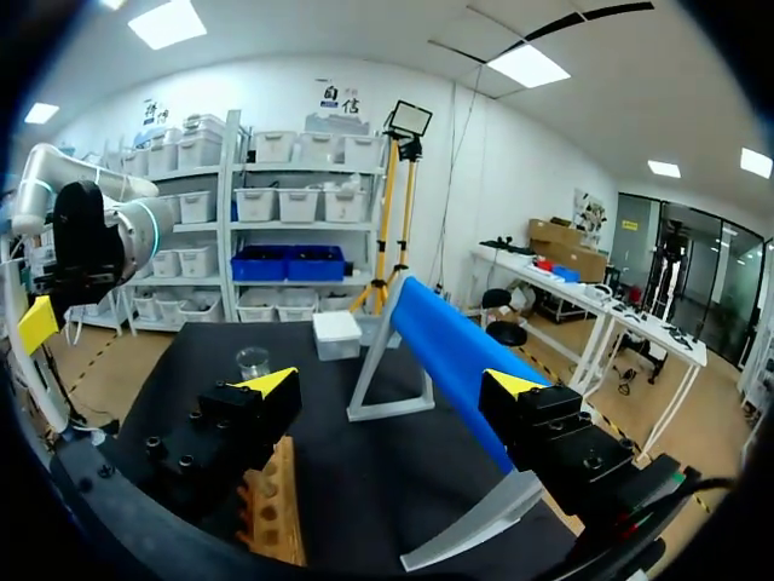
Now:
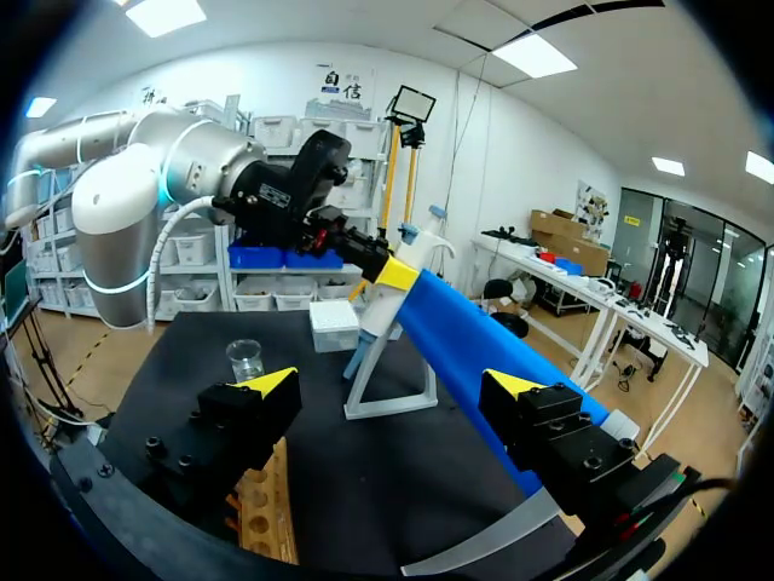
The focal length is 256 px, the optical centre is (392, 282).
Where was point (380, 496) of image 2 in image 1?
[381, 491]
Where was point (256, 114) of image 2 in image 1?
[257, 129]
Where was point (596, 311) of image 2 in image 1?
[594, 317]
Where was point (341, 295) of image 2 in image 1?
[342, 307]
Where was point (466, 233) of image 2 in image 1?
[464, 243]
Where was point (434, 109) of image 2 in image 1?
[431, 123]
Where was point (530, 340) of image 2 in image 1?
[529, 347]
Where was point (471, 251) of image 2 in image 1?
[469, 261]
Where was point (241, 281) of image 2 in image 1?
[243, 293]
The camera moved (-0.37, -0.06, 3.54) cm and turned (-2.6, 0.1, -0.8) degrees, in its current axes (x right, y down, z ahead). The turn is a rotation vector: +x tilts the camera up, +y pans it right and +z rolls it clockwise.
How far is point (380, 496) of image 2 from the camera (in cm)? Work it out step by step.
Match in image 1: (381, 491)
Lens distortion: too large to triangulate
Depth ~ 24.8 cm
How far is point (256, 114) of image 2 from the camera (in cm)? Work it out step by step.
Match in image 1: (257, 129)
Lens distortion: too large to triangulate
Depth ~ 165.0 cm
